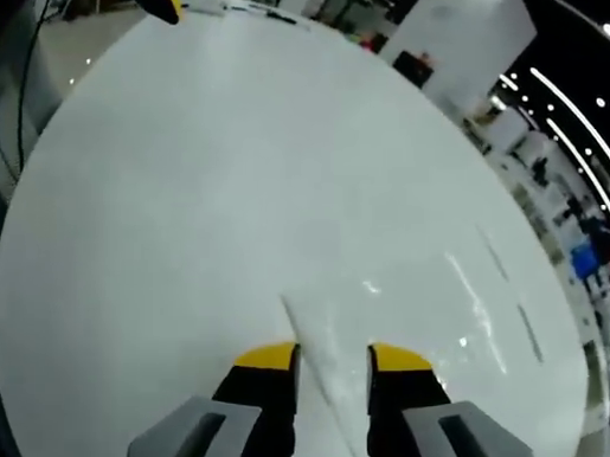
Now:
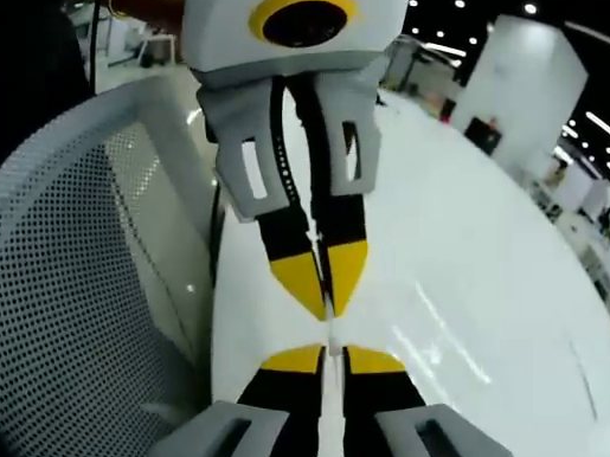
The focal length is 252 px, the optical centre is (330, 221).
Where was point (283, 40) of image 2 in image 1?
moved
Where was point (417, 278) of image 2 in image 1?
[253, 147]
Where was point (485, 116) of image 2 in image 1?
[415, 51]
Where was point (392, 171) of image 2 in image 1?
[270, 63]
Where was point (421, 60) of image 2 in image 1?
[361, 3]
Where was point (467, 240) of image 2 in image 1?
[349, 127]
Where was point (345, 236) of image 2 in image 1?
moved
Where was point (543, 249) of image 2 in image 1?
[462, 165]
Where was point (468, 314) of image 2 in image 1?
[329, 196]
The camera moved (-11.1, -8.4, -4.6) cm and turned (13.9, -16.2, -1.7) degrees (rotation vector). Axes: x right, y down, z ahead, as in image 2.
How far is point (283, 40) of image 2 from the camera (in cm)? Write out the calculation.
Match in image 1: it moved, so can't triangulate
Depth ≈ 6.1 cm
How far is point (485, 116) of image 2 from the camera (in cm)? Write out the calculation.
Match in image 1: (415, 51)
Lens distortion: too large to triangulate
Depth ≈ 222.7 cm
